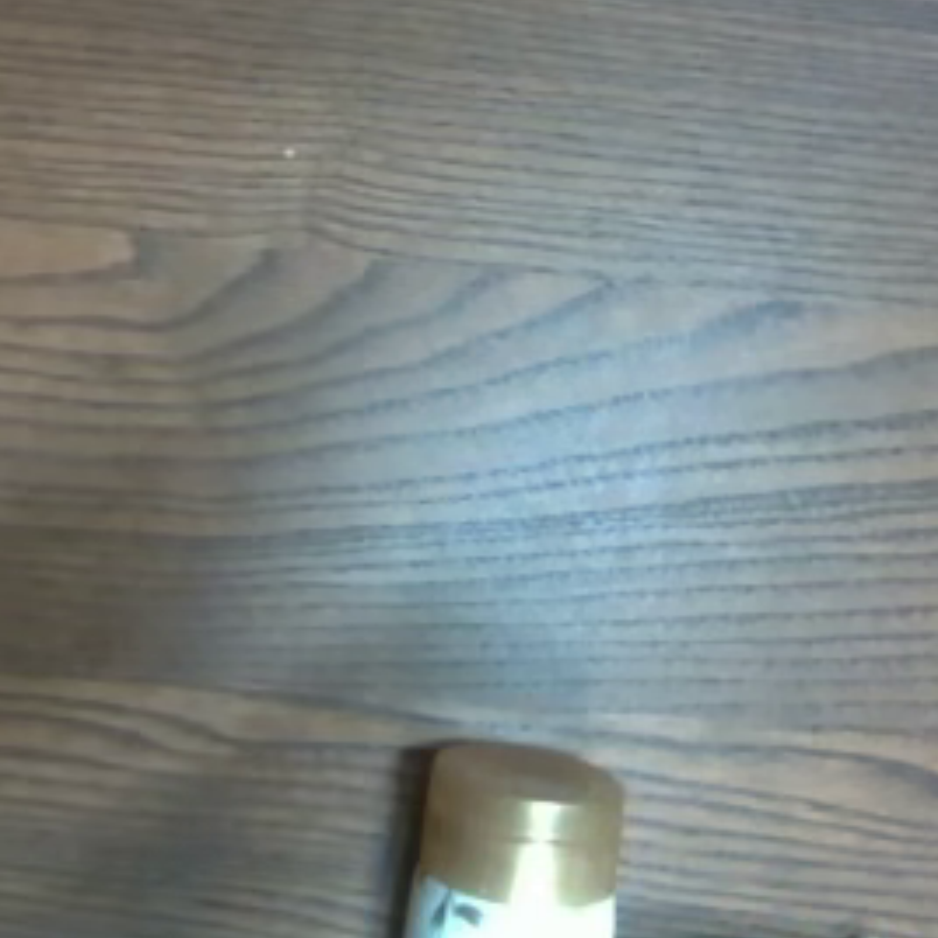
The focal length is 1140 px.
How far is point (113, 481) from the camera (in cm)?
30.7
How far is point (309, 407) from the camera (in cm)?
31.0
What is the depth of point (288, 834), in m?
0.303
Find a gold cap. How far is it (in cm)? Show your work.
Position in the image: (523, 810)
Endpoints: (424, 814), (619, 835)
Size in pixels = √((619 − 424)² + (835 − 814)²) = 196 px
Physical size ≈ 4.6 cm
Distance from the camera = focal length × physical size / size in pixels = 1140 × 4.6 / 196 = 26.8 cm
